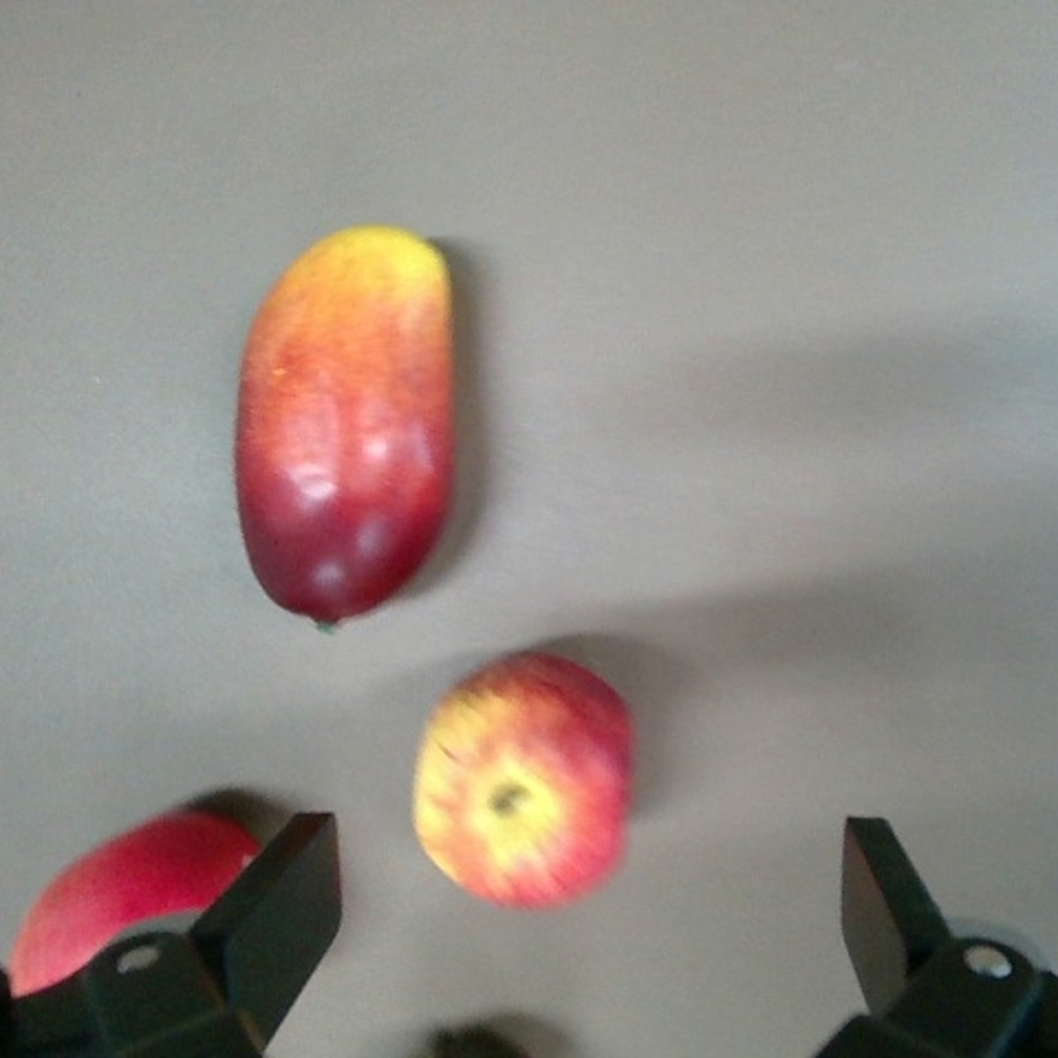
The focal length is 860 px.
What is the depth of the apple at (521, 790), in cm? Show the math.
Real size ≈ 7.3 cm
Opposite edges: (516, 904), (528, 653)
Apparent size = √((528 − 516)² + (904 − 653)²) = 251 px
Depth = focal length × real size / apparent size = 860 × 7.3 / 251 = 25.0 cm
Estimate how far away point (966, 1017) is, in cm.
9.3
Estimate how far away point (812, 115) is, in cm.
27.7
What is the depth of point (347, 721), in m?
0.30
